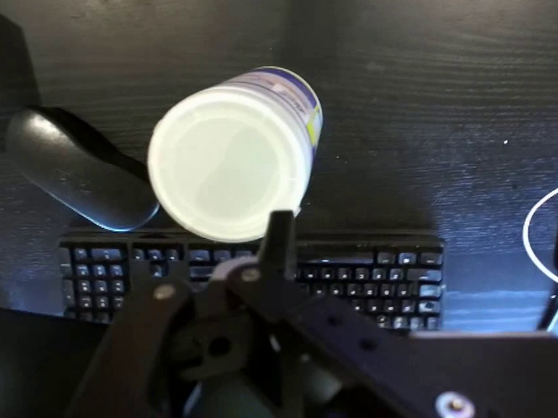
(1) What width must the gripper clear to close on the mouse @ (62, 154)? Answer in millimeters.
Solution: 81 millimetres.
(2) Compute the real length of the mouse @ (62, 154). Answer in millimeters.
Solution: 171 millimetres.
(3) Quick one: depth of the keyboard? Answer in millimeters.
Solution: 546 millimetres.
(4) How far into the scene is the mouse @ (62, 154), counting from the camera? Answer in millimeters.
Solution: 498 millimetres.
